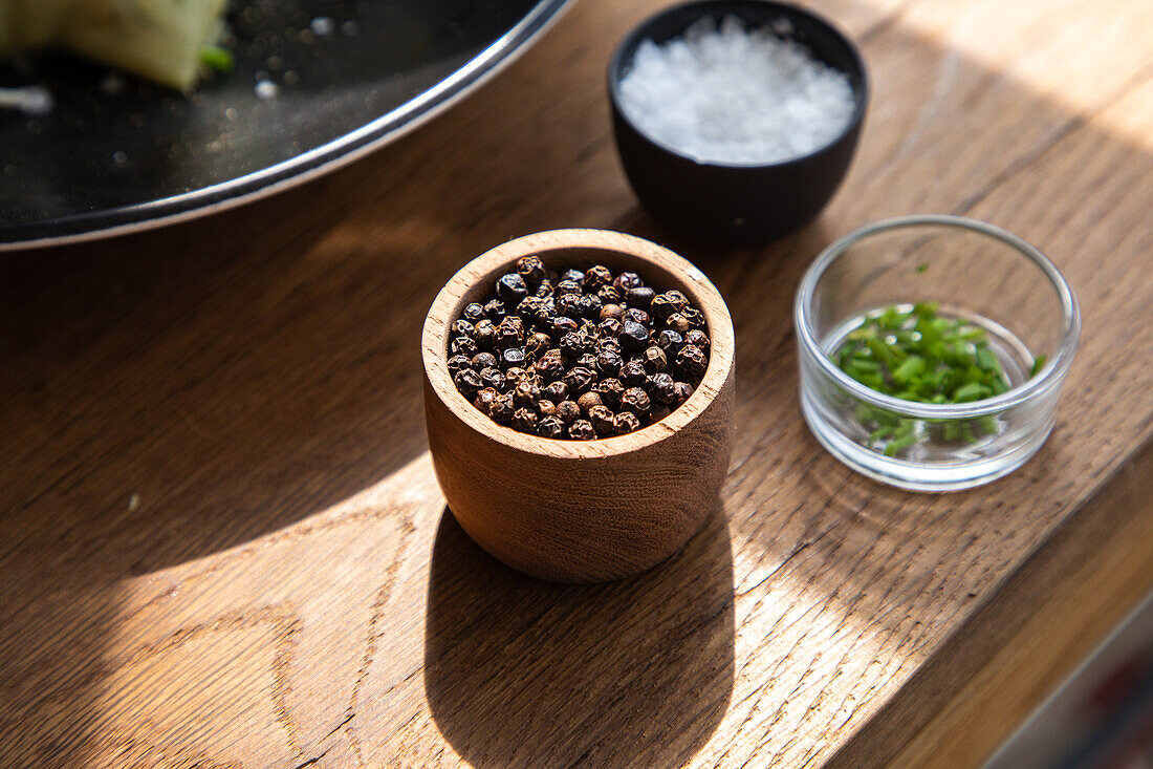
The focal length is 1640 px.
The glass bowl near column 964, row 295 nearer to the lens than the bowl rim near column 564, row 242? No
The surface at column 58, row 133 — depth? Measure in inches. 16.3 in from the camera.
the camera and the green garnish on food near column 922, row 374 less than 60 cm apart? Yes
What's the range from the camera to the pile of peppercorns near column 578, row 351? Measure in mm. About 331 mm.
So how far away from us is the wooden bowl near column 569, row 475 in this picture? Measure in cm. It's 31.1 cm away.
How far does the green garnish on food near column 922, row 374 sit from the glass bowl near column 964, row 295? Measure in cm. Somewhere around 3.7 cm.
